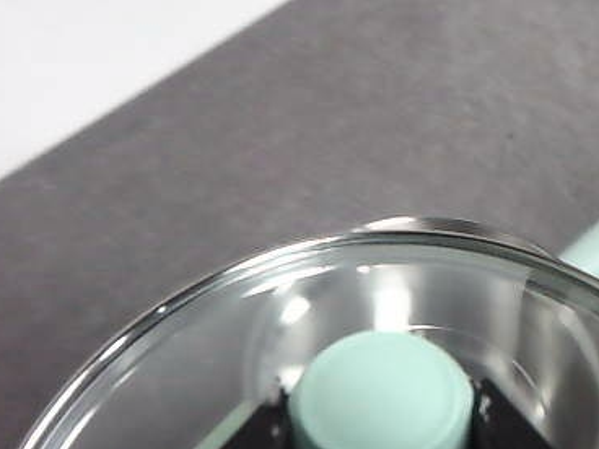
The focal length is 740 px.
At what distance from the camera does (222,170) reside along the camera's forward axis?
1.941ft

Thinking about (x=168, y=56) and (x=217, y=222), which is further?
(x=168, y=56)

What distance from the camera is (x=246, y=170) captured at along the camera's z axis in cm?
59.0

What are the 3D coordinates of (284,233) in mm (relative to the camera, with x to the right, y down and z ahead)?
(-11, 7, 541)

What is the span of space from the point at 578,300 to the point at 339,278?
6.3 cm

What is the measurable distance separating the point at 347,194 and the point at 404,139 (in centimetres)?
7.7

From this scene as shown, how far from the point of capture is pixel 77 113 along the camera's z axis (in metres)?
0.633

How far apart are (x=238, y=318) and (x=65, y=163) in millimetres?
455

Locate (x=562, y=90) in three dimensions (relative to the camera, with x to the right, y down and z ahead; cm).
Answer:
(22.8, -11.7, 62.5)

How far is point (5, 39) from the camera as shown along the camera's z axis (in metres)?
0.560

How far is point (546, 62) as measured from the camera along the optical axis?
65.4 centimetres

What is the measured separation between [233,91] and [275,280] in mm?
480

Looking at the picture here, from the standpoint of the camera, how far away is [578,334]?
181mm

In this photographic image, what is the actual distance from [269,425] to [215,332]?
8.7cm

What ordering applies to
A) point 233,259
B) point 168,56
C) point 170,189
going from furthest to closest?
point 168,56
point 170,189
point 233,259

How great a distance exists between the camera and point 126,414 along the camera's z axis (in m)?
0.173

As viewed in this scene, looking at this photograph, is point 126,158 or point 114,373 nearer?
point 114,373

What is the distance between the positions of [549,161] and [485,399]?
495mm

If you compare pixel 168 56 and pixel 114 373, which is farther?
pixel 168 56

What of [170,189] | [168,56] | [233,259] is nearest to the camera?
[233,259]

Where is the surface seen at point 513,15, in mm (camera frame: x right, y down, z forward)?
(208, -205, 707)

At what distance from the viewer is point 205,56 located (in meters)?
0.697

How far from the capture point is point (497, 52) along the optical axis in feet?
2.193
